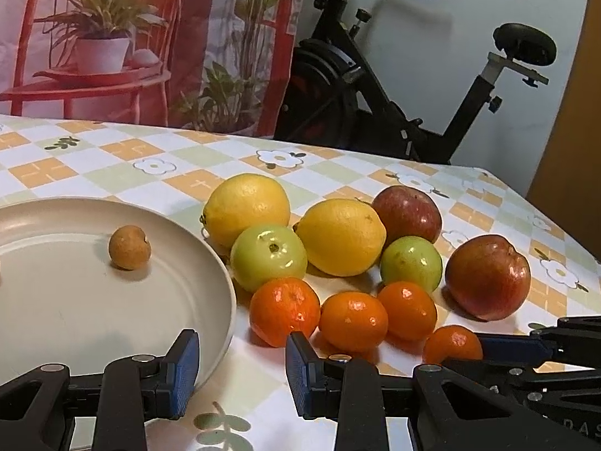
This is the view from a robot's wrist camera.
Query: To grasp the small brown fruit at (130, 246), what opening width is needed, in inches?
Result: 1.0 inches
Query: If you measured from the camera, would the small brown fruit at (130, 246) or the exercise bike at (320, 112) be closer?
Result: the small brown fruit
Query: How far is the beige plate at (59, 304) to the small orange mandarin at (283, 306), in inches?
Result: 5.0 inches
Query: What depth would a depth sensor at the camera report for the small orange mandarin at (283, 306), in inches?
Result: 8.5 inches
